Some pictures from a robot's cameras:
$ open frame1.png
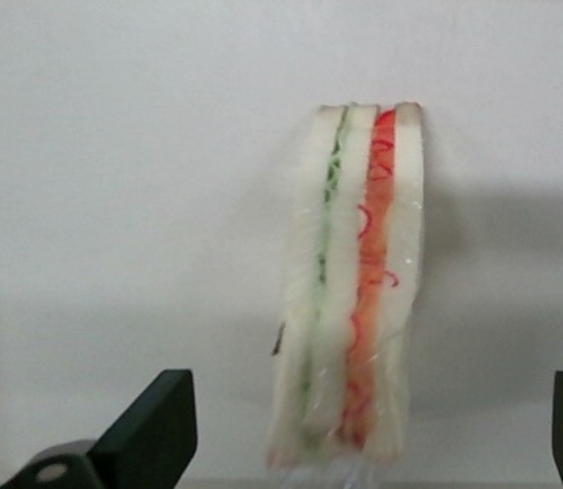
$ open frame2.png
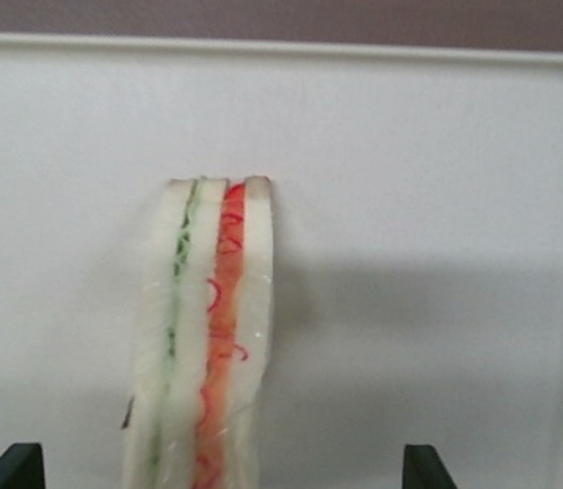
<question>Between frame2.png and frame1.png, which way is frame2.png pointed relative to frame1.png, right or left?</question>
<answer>right</answer>
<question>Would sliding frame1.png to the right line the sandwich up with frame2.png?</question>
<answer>no</answer>
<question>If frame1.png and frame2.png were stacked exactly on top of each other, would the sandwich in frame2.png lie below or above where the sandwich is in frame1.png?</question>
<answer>below</answer>
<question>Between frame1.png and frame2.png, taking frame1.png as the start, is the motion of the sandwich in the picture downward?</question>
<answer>yes</answer>
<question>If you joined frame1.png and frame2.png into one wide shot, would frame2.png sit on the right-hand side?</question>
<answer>yes</answer>
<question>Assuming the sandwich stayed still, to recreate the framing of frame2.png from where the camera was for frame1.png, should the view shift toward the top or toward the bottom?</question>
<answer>toward the top</answer>
